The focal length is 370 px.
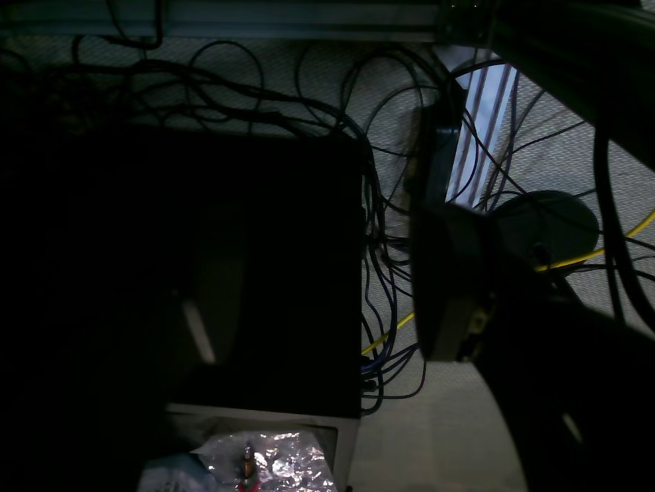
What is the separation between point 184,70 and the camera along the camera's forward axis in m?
0.571

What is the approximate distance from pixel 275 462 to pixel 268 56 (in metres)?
0.519

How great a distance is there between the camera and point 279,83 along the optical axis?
0.569 metres

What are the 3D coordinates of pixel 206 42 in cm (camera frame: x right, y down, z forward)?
(-17.5, -29.5, 54.5)

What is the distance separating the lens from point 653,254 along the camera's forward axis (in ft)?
2.166

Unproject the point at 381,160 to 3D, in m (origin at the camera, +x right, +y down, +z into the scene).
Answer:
(0.091, -0.141, 0.615)

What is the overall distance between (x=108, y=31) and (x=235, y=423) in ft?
1.760

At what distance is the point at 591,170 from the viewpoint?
0.580 m

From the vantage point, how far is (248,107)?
59.6 cm

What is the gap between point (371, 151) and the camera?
60.7 cm

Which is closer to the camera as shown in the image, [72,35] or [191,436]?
[191,436]

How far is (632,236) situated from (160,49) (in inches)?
33.22

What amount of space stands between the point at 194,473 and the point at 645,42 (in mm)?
416

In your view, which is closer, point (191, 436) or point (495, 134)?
point (191, 436)

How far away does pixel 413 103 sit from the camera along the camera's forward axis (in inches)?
21.97

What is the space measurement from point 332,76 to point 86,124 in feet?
1.406

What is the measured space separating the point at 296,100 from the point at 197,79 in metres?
0.155

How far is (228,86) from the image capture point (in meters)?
0.580

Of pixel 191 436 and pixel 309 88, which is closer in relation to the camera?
pixel 191 436

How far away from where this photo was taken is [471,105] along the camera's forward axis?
52.1 cm

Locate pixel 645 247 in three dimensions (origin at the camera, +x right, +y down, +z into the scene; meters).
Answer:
(0.580, 0.002, 0.653)
